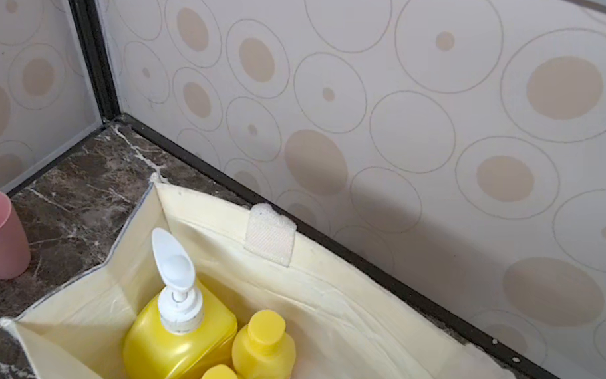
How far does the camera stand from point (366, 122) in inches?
22.66

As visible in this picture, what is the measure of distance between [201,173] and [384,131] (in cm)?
35.1

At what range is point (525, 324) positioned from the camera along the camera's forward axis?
24.20 inches

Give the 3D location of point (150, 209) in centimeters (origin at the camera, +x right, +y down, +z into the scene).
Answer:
(-11.8, 1.5, 33.0)

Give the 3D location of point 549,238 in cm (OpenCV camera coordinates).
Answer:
(27.2, 5.4, 53.1)

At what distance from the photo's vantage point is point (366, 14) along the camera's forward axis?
497 mm

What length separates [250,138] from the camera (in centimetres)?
70.5

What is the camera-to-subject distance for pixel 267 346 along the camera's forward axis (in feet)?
1.073

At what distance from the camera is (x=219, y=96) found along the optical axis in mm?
688

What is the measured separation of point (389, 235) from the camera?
25.90 inches

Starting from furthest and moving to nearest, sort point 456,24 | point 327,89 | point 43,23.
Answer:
point 43,23 > point 327,89 > point 456,24

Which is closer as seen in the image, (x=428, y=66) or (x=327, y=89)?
(x=428, y=66)

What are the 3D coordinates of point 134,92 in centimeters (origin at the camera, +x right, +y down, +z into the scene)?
(-31.0, -16.2, 80.2)

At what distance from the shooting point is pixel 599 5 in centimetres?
39.1

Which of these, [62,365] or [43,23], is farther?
[43,23]

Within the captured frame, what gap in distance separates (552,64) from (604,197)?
140 millimetres

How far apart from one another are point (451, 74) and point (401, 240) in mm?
243

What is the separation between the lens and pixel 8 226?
51.9cm

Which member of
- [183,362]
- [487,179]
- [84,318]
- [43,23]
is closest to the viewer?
[84,318]

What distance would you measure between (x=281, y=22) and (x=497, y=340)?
50.0cm

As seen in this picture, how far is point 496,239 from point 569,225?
7.9cm

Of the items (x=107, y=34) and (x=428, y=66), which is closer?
(x=428, y=66)

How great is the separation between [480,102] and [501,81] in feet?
0.093
